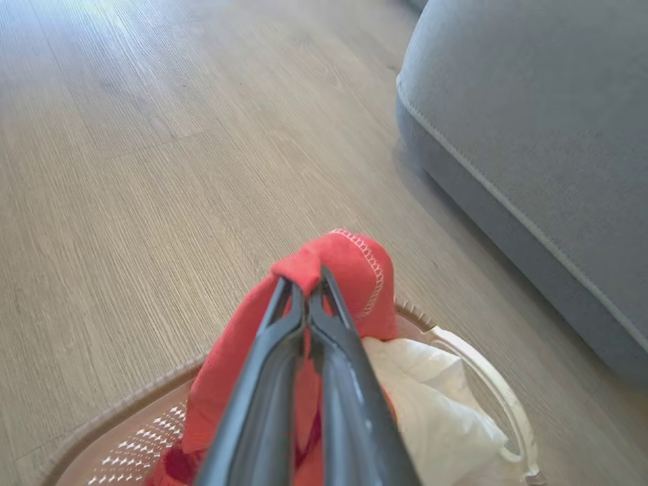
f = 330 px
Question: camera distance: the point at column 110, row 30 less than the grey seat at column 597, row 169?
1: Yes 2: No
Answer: 2

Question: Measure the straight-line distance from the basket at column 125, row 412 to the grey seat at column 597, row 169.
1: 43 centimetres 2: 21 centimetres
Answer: 1

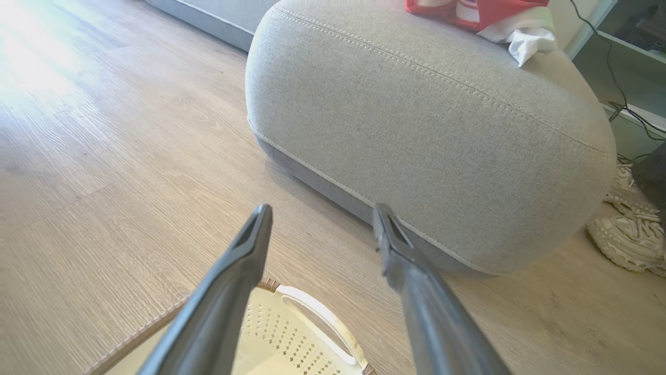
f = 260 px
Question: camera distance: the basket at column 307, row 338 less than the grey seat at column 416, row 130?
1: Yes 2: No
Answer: 1

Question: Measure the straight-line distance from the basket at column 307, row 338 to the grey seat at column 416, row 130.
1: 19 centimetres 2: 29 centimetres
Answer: 2

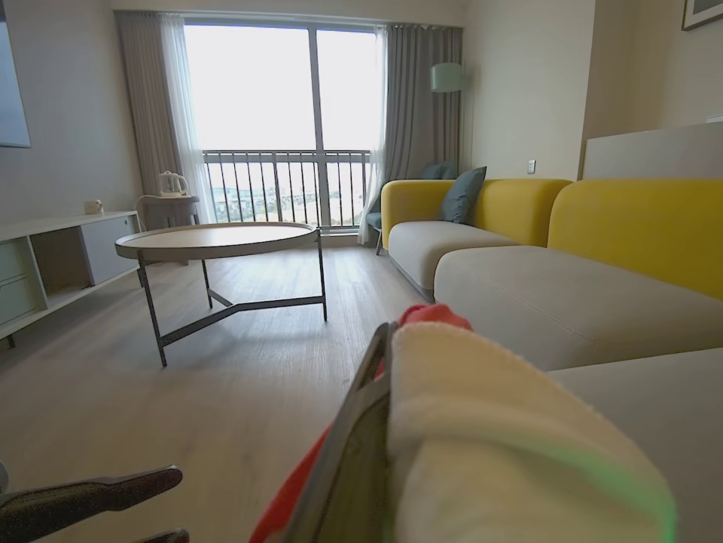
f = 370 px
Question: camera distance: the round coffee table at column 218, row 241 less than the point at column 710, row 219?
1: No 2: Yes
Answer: 1

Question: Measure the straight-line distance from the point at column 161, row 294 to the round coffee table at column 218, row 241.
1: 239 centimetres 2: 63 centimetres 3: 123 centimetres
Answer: 3

